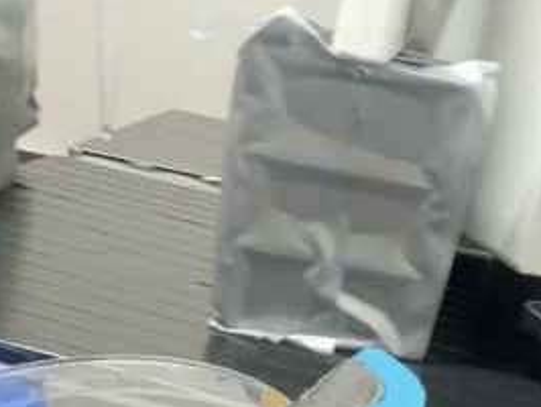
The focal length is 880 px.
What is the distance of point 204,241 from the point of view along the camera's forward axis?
0.469 metres

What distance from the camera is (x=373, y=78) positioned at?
1.067ft

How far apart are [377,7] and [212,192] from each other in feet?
0.909

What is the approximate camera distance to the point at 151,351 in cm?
32.8

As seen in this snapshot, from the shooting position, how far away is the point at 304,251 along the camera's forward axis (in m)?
0.342

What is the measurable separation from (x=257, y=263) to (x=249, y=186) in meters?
0.031

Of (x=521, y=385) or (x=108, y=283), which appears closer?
(x=521, y=385)

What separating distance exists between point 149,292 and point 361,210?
0.349 ft

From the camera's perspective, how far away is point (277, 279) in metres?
0.345

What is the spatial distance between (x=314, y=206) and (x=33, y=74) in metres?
0.233

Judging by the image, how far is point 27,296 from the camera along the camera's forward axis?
365 mm

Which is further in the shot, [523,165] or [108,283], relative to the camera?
[108,283]

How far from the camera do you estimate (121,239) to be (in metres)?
0.453

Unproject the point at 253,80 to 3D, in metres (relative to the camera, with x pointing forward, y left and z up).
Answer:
(0.329, 0.006, 0.044)

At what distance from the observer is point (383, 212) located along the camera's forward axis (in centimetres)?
33.6

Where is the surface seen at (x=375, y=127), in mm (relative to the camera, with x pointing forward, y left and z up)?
(329, -39, 28)

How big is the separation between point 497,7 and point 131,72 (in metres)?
1.006

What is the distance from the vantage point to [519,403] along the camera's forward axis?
1.064 feet

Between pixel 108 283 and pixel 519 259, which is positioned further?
pixel 108 283

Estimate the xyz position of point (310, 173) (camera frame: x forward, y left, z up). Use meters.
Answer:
(0.335, -0.015, 0.011)

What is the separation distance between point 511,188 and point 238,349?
0.126 meters
